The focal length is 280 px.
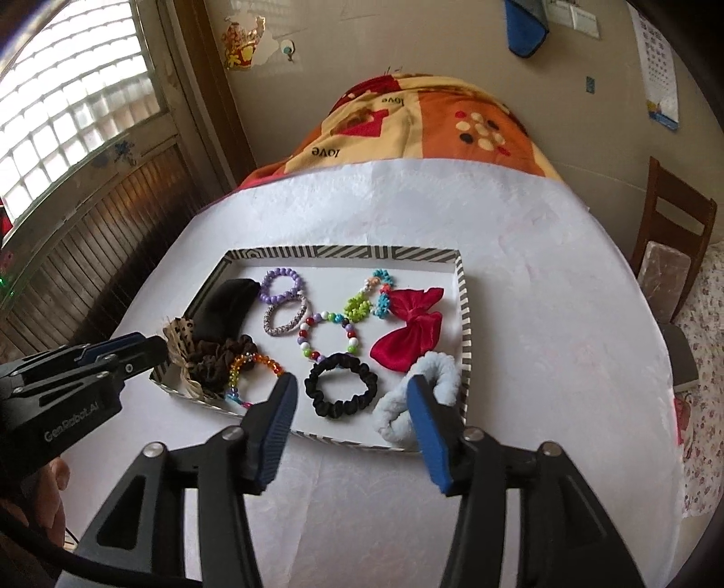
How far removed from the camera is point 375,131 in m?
0.447

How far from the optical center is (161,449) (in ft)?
0.207

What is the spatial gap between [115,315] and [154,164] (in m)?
0.371

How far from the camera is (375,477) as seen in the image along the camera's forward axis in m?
0.195

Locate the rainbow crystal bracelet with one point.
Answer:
[259,359]

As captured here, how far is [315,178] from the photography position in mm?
447

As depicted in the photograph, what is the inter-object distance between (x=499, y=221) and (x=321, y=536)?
1.420ft

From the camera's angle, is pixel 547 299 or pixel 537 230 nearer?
pixel 547 299

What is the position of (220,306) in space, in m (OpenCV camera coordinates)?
(-0.157, -0.003, 0.311)

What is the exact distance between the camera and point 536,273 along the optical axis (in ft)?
0.983

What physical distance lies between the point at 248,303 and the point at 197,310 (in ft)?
0.245

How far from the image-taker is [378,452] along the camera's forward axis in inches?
8.16

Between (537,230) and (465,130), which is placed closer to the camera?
(537,230)

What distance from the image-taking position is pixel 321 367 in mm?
254

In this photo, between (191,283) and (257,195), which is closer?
(191,283)

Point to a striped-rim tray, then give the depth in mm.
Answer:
(344,252), 344 mm

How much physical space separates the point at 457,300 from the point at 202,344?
0.285 metres

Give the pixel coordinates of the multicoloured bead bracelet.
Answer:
(329, 334)

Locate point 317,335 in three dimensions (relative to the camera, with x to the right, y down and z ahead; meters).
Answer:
(-0.035, 0.029, 0.299)

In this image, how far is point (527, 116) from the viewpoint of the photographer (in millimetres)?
462
